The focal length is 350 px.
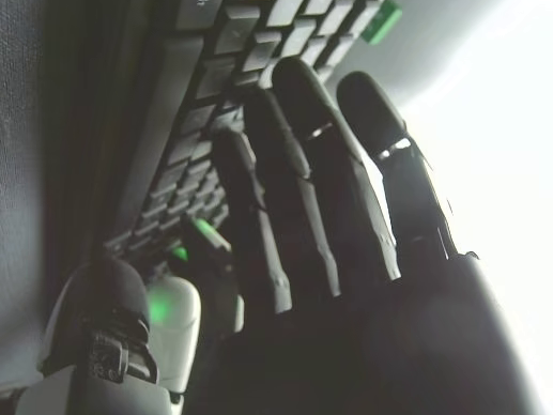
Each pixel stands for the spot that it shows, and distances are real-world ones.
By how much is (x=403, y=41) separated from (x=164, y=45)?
0.977 feet

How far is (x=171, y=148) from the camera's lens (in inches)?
6.12

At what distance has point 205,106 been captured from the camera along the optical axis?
148 millimetres

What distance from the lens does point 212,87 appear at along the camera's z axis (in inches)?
5.53

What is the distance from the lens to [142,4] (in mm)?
99

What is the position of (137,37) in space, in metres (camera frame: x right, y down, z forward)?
(-0.040, -0.048, 0.107)

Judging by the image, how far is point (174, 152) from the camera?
160mm

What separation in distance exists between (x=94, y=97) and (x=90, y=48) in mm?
17

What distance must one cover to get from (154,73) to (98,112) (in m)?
0.027

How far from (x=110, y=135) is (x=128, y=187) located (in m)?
0.030

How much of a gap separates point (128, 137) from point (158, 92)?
23mm

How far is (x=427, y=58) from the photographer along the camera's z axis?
1.140 ft

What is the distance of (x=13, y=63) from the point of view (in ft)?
0.317

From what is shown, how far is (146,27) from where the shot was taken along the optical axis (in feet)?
0.345

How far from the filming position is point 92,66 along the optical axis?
0.379ft

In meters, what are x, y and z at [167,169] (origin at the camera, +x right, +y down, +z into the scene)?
(-0.050, -0.017, 0.167)

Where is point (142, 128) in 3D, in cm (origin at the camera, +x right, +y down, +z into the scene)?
(-4.8, -2.8, 13.3)
